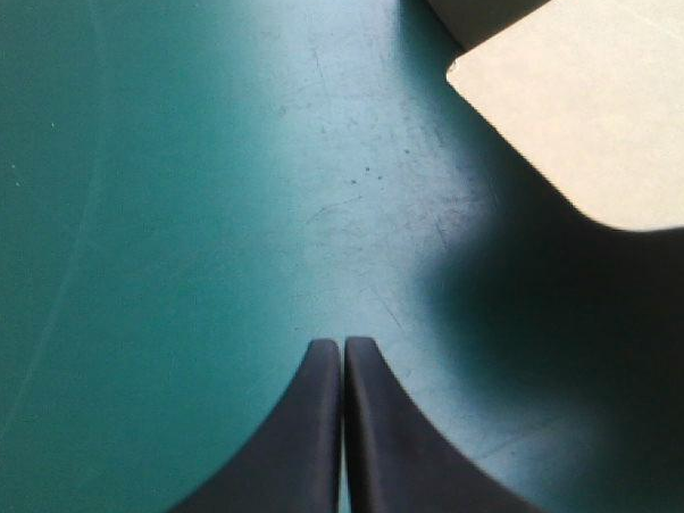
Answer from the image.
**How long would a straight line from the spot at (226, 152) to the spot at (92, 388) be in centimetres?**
~15.3 cm

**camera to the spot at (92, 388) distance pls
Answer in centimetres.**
~27.0 cm

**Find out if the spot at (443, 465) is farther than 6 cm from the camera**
yes

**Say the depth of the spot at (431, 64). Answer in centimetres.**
~38.3 cm

